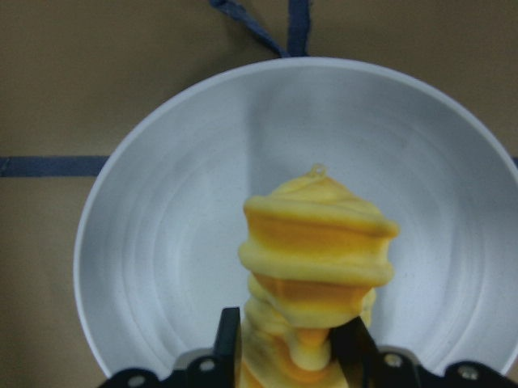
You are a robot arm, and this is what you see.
in-plane offset from the tool axis to the plate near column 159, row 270	left: 6.2 cm; up: 1.7 cm
tool tip to the plate along axis	2.8 cm
